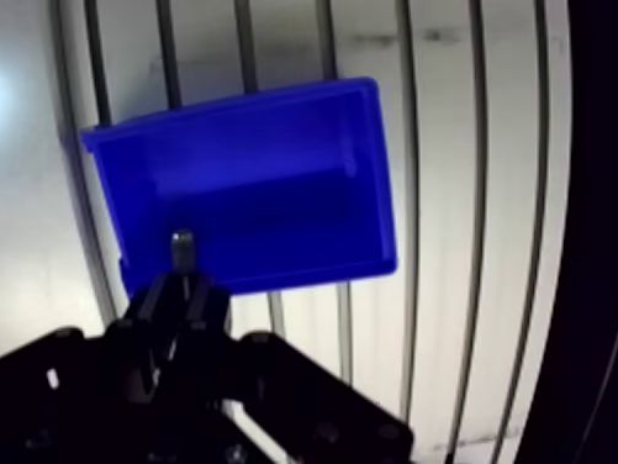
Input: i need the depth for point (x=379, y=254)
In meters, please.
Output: about 0.254 meters
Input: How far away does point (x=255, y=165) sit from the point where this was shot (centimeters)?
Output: about 29.9 centimeters
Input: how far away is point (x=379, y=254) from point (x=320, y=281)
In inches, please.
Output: about 1.4 inches
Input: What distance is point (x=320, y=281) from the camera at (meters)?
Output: about 0.252 meters
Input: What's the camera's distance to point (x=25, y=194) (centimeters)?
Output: about 28.9 centimeters
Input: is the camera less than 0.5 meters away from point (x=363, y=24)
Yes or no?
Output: yes
